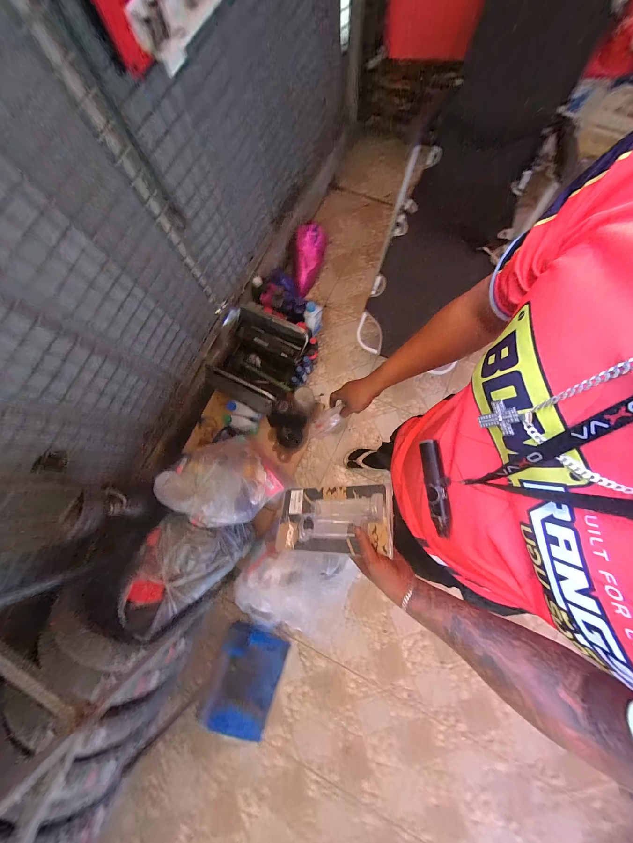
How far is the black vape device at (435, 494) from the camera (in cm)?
33.4
